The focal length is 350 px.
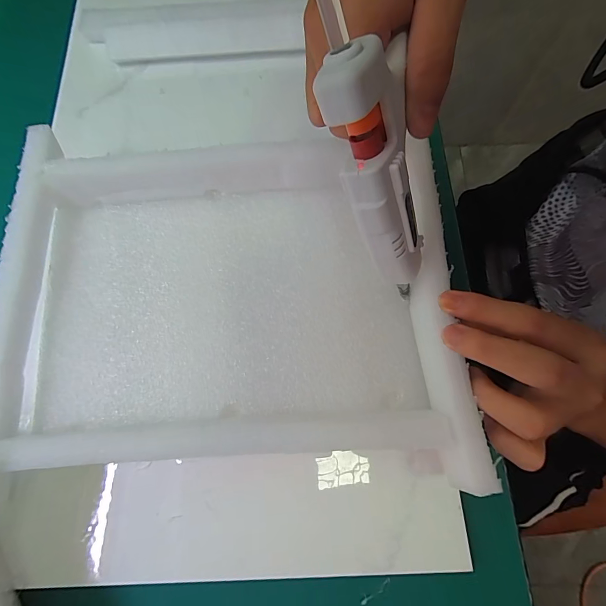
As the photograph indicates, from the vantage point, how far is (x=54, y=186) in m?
0.234

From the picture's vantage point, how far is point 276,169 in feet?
0.793

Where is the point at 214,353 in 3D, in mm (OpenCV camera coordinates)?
(-55, 32, 217)

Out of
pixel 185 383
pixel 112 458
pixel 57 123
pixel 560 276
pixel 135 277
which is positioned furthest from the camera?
pixel 560 276

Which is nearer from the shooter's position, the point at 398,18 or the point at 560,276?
the point at 398,18

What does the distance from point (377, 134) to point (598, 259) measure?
272 mm

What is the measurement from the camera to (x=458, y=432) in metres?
0.184

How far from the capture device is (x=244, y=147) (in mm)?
232

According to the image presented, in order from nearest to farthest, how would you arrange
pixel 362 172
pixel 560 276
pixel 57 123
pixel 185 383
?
pixel 362 172, pixel 185 383, pixel 57 123, pixel 560 276

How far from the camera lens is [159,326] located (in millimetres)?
223

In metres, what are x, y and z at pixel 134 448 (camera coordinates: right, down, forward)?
(-0.085, 0.074, 0.174)

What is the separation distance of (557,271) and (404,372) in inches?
9.79

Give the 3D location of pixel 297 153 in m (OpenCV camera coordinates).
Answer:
(-0.004, -0.098, 0.236)

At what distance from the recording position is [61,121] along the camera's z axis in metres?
0.317

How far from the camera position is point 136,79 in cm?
32.7

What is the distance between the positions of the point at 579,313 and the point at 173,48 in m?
0.428

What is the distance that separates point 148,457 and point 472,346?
0.169m

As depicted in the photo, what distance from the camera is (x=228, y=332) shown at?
22.1 centimetres

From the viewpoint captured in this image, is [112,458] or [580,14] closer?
[112,458]

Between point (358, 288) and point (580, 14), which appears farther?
point (580, 14)

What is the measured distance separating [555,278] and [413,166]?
9.38 inches

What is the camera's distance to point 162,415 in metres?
0.206

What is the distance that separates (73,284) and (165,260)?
0.204 ft
